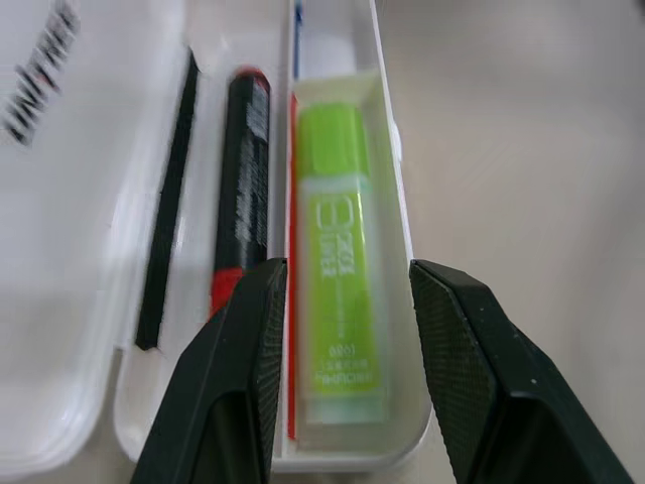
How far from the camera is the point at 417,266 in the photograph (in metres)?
0.113

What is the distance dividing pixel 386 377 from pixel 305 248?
4.5 cm

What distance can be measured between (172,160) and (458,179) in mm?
103

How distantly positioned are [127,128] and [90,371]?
0.079 metres

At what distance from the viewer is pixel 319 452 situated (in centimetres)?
10.5

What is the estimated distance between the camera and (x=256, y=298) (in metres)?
0.089

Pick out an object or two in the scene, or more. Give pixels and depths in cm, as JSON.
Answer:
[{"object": "red marker", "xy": [239, 193], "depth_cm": 12.9}]

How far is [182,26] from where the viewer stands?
0.563 feet

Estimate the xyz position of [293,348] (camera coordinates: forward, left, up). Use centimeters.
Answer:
(11.4, 0.8, -3.0)

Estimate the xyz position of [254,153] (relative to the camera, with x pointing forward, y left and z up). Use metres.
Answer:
(0.138, 0.023, 0.031)

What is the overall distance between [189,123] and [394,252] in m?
0.097

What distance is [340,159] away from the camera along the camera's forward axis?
0.440 feet

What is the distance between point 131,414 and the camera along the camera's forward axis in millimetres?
103

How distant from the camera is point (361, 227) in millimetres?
123

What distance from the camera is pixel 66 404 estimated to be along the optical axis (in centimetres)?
9.6

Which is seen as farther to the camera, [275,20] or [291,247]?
[275,20]

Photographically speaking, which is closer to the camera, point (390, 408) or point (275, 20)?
point (390, 408)

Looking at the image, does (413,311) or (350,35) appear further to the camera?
(350,35)
